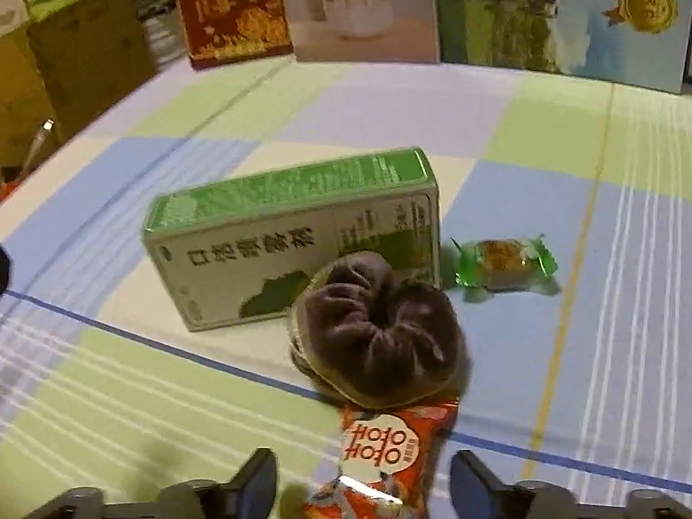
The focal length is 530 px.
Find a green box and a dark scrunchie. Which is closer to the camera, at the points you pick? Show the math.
Green box: pixel (293, 232), depth ≈ 19.7 cm
Dark scrunchie: pixel (385, 334), depth ≈ 17.2 cm
Depths: 17.2 < 19.7
Closer to the camera: dark scrunchie
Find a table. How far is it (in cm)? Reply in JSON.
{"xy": [645, 285], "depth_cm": 21.5}
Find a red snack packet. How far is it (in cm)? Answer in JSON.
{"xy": [374, 486], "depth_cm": 15.6}
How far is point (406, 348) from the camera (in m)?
0.172
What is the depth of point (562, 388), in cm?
18.8
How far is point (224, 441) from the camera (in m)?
0.192
